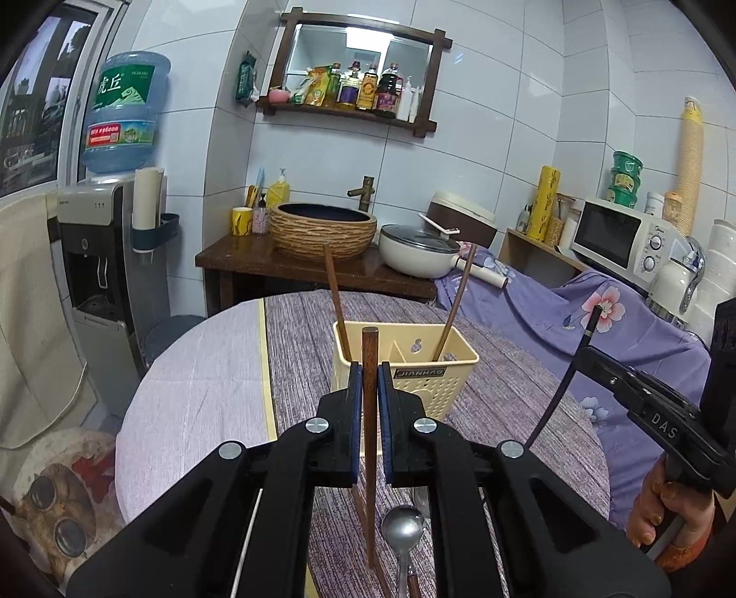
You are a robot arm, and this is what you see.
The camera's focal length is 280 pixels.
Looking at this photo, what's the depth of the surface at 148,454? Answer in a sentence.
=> It's about 218 mm away.
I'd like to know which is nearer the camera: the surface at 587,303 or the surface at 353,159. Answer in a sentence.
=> It's the surface at 587,303.
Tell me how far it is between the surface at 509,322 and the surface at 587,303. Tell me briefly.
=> roughly 284 mm
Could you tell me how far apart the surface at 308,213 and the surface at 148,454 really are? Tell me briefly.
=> Estimated: 1017 mm.
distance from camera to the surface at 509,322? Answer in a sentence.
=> The surface at 509,322 sits about 818 mm away.
